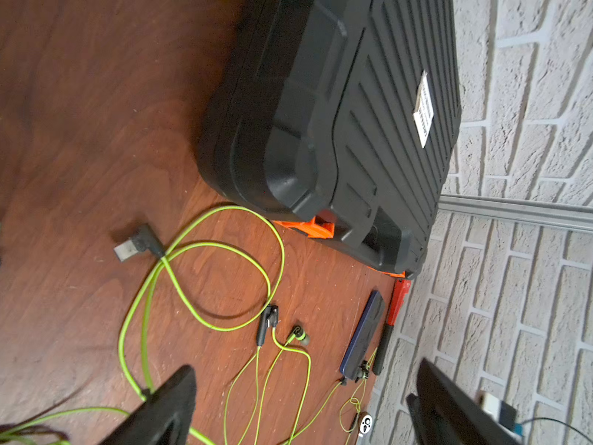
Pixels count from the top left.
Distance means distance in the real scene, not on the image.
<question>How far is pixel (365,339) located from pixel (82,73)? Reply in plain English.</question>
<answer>About 464mm, straight-line.</answer>
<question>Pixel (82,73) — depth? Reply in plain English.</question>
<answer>It's about 120mm away.</answer>
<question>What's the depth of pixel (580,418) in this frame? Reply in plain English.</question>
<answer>It's 419mm away.</answer>
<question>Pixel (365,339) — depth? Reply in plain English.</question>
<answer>Approximately 435mm.</answer>
